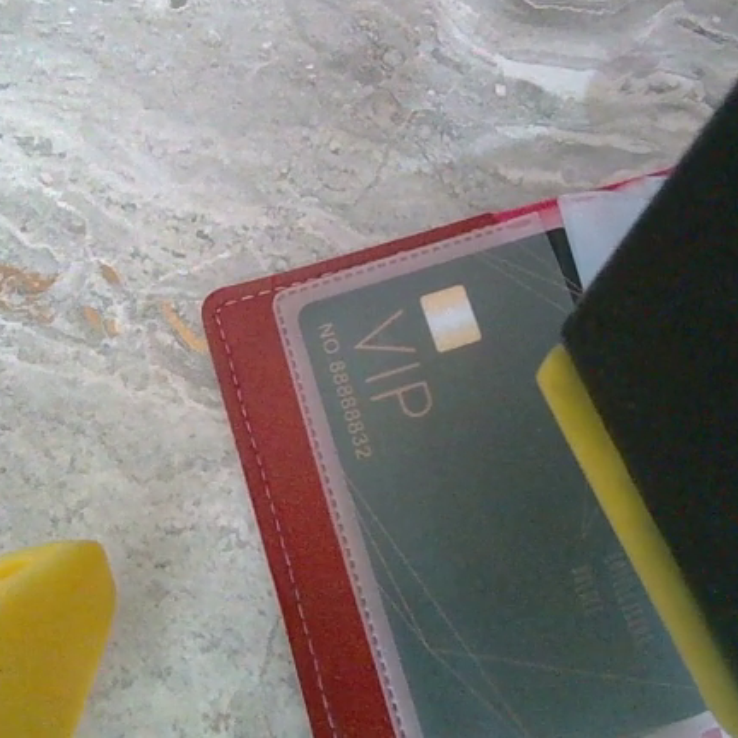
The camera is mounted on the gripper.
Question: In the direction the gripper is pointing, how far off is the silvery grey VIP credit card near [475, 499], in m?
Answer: Around 0.025 metres

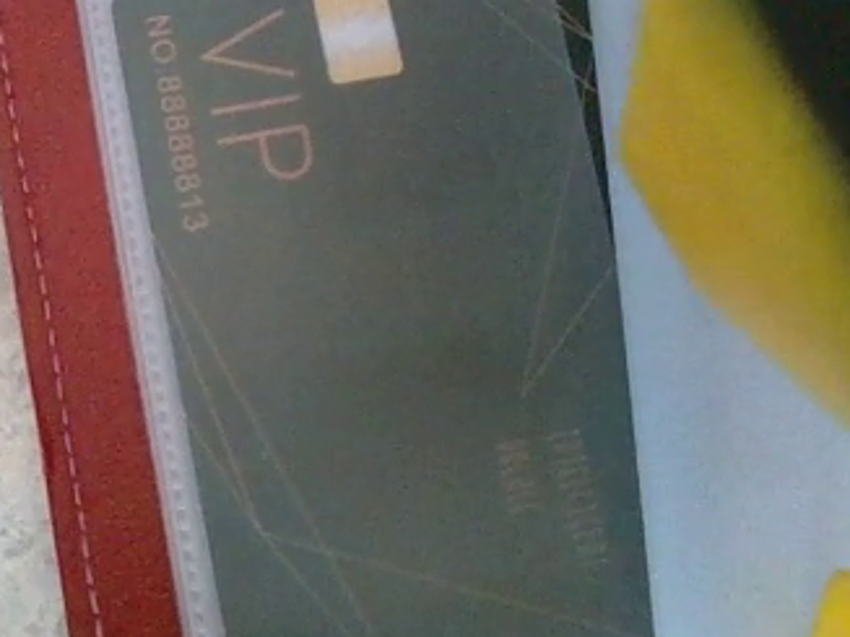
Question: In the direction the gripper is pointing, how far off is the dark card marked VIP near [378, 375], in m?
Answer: Around 0.027 metres

